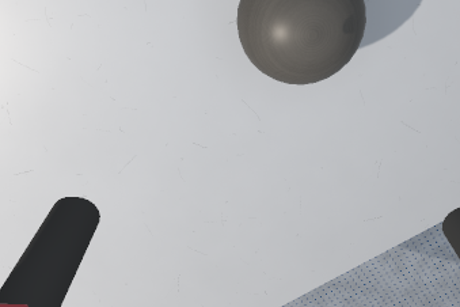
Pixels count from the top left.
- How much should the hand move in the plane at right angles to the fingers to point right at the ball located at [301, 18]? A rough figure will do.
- Roughly 2 cm right and 3 cm up.
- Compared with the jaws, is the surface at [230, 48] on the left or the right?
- Should be left.
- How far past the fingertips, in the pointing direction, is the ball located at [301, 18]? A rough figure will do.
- 11 cm.
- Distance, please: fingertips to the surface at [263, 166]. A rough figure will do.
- 19 cm in a straight line.
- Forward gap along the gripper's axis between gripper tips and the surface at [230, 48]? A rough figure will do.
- I'd say 17 cm.
